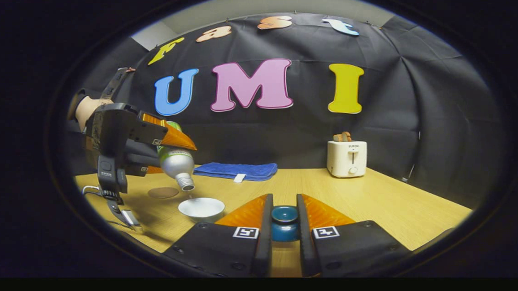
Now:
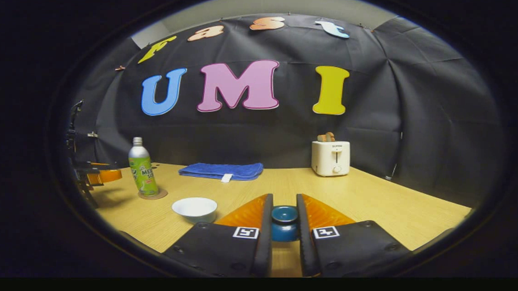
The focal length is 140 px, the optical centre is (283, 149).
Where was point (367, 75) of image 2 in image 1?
[382, 72]
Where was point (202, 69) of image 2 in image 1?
[214, 69]
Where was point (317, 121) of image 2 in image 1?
[333, 120]
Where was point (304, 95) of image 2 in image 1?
[318, 93]
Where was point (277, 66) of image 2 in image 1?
[290, 64]
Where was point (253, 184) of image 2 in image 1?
[266, 185]
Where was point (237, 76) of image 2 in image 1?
[249, 76]
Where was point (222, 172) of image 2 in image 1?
[235, 172]
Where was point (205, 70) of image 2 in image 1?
[216, 70]
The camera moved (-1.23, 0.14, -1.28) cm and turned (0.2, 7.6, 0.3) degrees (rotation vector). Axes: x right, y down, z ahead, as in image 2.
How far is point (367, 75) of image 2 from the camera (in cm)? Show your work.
In image 1: (382, 72)
Lens distortion: too large to triangulate
Depth by eye ≈ 49.9 cm
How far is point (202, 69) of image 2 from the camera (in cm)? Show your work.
In image 1: (214, 69)
Lens distortion: too large to triangulate
Depth by eye ≈ 43.0 cm
